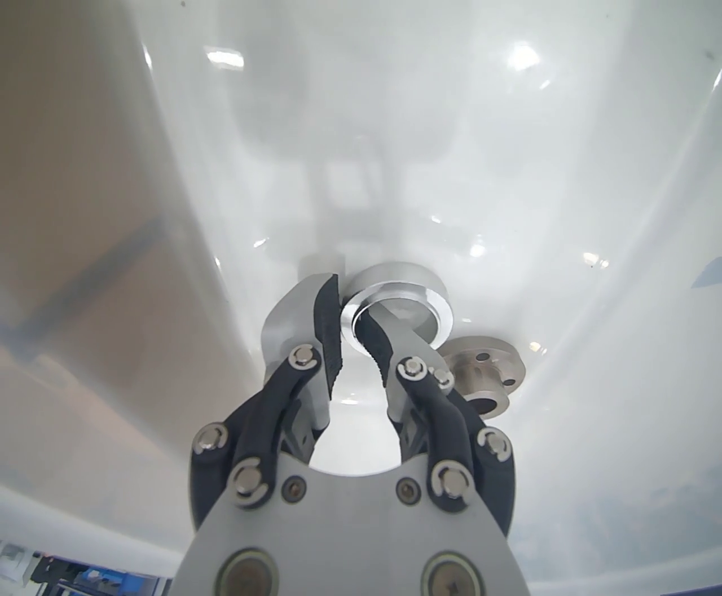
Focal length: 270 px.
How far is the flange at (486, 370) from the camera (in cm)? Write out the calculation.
Physical size ≈ 4.0 cm
Endpoints: (471, 336), (505, 410)
Apparent size = √((505 − 471)² + (410 − 336)²) = 81 px
Depth = focal length × physical size ÷ apparent size = 270 × 4.0 ÷ 81 = 13.3 cm
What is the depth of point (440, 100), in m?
0.072
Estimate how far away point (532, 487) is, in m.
0.143
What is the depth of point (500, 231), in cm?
9.5
